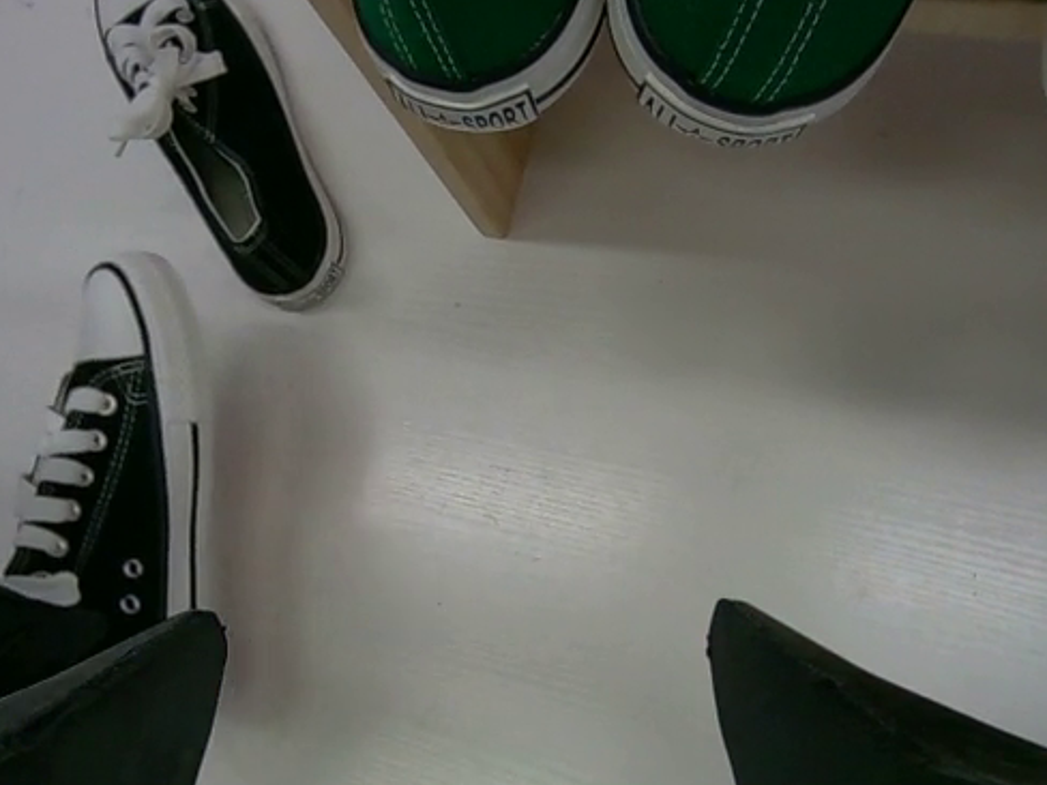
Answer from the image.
**Question:** Would the black shoe seen at (114, 487) lead if the green shoe seen at (734, 69) and the black shoe seen at (114, 487) got reeled in toward the camera together?
**Answer:** No

**Question:** To slide the black shoe seen at (114, 487) to the horizontal centre of the photo, which way should it move, left or right?
**Answer:** Right

**Question:** To find the green shoe seen at (734, 69) in the image after spotting the black shoe seen at (114, 487), should I look right or left?
**Answer:** Right

**Question:** Should a rope on the green shoe seen at (734, 69) be pulled leftwards to centre it in the frame?
**Answer:** Yes

**Question:** Suppose the green shoe seen at (734, 69) and the black shoe seen at (114, 487) were shifted, keeping their distances from the camera, so it looked straight through both. Which would be in front, the black shoe seen at (114, 487) or the green shoe seen at (734, 69)?
**Answer:** The green shoe

